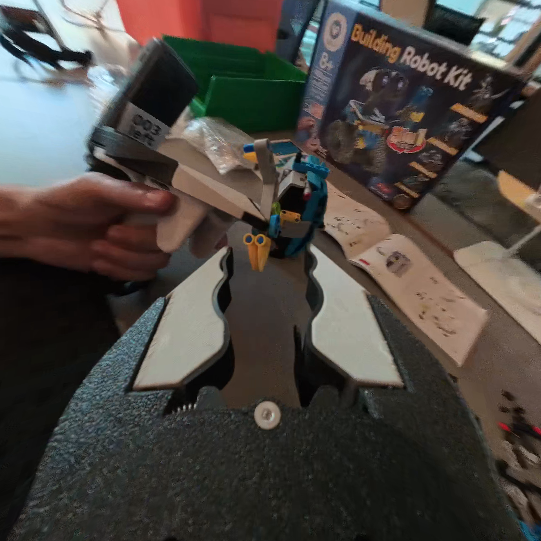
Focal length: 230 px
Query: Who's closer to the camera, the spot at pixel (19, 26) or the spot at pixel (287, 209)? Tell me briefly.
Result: Should be the spot at pixel (287, 209).
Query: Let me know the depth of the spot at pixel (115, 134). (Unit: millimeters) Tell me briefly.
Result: 147 mm or so.
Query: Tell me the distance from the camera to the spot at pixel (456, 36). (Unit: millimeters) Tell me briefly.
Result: Somewhere near 1698 mm.
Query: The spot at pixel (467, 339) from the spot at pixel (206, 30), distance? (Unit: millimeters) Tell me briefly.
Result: Best guess: 768 mm.
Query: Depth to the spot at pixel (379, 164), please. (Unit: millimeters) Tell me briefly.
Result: Estimated at 444 mm.
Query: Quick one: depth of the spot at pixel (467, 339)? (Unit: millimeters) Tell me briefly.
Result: 302 mm.
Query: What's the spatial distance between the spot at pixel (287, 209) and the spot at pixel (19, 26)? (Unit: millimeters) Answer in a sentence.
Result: I get 1019 mm.
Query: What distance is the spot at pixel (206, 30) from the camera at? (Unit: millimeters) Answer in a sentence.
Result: It's about 501 mm away.
